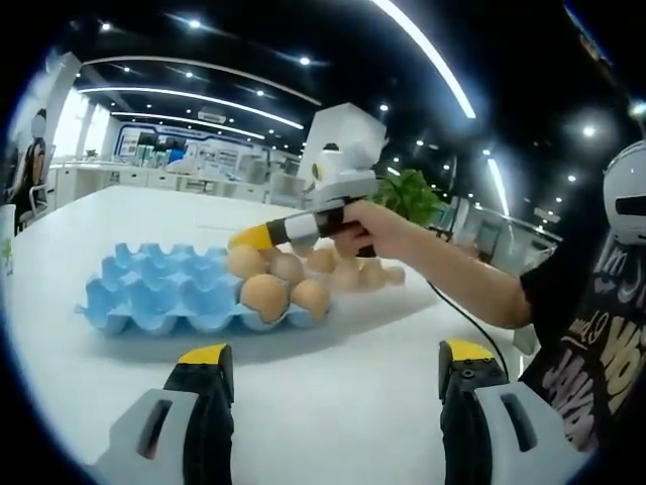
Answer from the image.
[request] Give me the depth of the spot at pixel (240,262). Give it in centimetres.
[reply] 18.8
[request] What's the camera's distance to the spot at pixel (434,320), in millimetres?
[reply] 279
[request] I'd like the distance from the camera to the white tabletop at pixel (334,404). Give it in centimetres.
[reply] 11.7
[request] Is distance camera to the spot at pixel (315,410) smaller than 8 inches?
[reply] Yes.
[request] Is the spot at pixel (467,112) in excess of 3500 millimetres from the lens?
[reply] No.
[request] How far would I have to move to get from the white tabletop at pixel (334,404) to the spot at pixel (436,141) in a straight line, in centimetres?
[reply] 454.0
